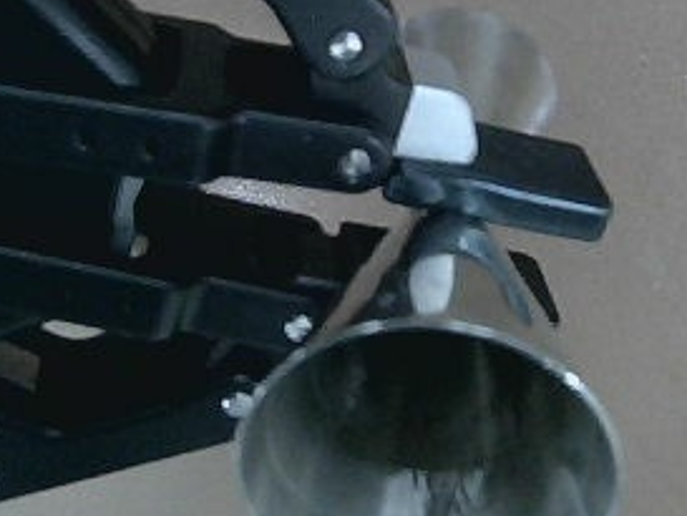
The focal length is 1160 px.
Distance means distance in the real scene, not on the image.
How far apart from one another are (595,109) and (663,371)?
0.094 meters

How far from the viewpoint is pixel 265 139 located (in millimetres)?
162

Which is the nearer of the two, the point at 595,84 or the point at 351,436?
the point at 351,436

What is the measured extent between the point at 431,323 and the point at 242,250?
0.063 m

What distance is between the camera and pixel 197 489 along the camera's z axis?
1.457ft

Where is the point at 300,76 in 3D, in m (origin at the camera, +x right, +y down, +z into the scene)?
(-0.006, -0.027, 0.170)

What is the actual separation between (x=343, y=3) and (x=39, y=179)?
0.050 metres

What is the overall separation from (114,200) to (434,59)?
55 millimetres

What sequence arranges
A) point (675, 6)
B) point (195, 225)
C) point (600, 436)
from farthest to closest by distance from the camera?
1. point (675, 6)
2. point (195, 225)
3. point (600, 436)

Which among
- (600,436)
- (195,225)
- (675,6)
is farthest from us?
(675,6)

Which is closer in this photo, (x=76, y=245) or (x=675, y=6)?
(x=76, y=245)

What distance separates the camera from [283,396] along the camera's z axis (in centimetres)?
14.7

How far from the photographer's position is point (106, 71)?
15.6 centimetres

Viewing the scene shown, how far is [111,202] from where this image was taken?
168 mm

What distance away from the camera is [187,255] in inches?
7.04

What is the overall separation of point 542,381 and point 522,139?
0.048 m

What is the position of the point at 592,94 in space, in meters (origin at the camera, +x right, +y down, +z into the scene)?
(0.078, -0.051, 0.363)

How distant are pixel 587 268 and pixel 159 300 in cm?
23.8

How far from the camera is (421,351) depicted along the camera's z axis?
0.173 meters

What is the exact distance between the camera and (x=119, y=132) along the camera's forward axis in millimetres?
156

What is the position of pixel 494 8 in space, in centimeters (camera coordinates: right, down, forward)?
(4.7, -7.7, 35.8)

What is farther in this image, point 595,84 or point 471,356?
point 595,84

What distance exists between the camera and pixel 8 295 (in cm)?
17.0
